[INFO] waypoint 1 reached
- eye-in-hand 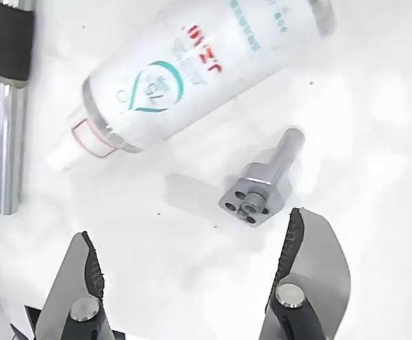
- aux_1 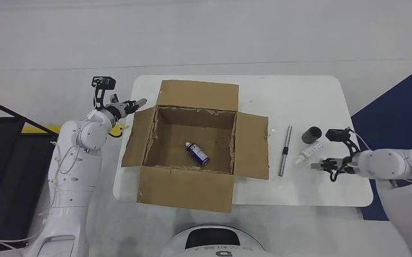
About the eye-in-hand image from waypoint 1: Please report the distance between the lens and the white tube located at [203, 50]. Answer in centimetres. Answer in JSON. {"answer_cm": 11.0}
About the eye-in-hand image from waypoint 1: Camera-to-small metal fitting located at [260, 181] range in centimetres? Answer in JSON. {"answer_cm": 13.6}
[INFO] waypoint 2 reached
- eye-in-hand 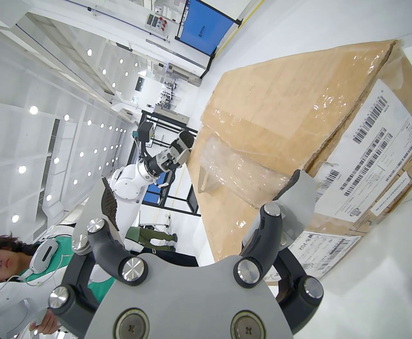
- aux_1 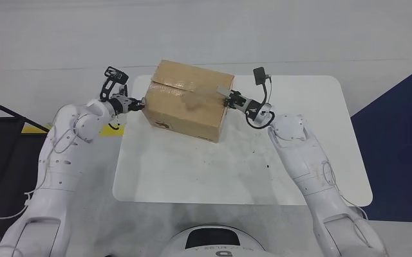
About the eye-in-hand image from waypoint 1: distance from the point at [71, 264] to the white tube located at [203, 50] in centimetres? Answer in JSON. {"answer_cm": 8.7}
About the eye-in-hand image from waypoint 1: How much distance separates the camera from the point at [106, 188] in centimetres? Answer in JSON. {"answer_cm": 18.9}
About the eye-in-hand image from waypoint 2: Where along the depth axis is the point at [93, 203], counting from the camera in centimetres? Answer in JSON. {"answer_cm": 9.0}
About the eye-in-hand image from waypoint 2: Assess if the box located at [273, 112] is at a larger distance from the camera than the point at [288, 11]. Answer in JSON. {"answer": false}
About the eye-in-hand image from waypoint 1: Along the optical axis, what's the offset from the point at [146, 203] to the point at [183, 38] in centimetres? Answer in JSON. {"answer_cm": -7.4}
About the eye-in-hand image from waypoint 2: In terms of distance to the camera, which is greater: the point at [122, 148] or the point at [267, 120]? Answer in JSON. {"answer": "point at [122, 148]"}
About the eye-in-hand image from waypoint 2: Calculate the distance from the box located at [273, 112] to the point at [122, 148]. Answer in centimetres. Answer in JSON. {"answer_cm": 622.0}
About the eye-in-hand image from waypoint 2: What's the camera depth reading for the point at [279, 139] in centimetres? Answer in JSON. {"answer_cm": 13.5}
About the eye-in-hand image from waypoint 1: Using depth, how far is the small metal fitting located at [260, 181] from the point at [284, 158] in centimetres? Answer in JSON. {"answer_cm": 1.6}
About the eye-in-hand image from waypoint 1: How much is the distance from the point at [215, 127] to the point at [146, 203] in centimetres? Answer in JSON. {"answer_cm": 6.4}
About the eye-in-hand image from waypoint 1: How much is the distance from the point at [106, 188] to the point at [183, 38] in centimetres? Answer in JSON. {"answer_cm": 11.0}
